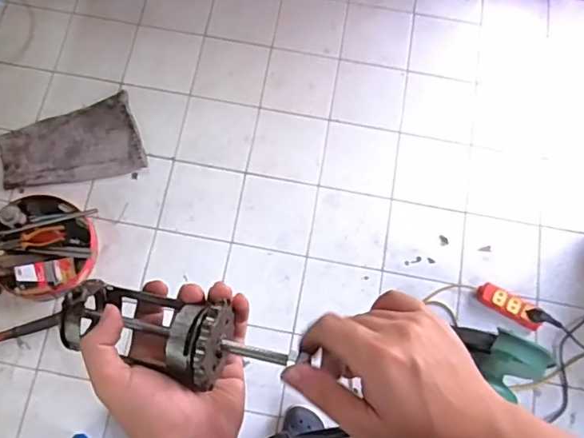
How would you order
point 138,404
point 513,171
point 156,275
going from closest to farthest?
point 138,404, point 156,275, point 513,171

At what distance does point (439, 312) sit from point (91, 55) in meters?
1.172

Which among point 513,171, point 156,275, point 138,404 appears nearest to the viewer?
point 138,404

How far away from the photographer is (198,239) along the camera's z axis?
55.00 inches

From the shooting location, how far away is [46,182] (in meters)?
1.392

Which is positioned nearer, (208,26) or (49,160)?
(49,160)

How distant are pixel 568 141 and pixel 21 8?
1.592m

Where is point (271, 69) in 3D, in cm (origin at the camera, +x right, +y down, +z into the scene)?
(-5.9, -42.2, 154.0)

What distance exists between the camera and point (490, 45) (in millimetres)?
1605

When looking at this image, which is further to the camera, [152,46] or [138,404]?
[152,46]

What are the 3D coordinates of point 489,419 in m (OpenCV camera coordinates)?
(0.108, 0.110, 0.308)

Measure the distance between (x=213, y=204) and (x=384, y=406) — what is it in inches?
45.75

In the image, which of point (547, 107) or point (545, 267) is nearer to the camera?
point (545, 267)

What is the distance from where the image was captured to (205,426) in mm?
326

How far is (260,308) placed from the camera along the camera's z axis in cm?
137.5

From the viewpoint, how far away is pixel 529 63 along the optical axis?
161.1 centimetres

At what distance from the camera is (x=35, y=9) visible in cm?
154.4

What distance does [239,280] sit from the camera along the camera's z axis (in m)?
1.384

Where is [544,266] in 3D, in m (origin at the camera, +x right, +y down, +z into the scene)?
(0.636, 0.120, 1.424)

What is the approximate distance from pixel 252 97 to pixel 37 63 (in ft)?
2.013

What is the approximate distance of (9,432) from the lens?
1220 mm

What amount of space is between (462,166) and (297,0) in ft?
2.238

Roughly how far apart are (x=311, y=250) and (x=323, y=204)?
12.8cm
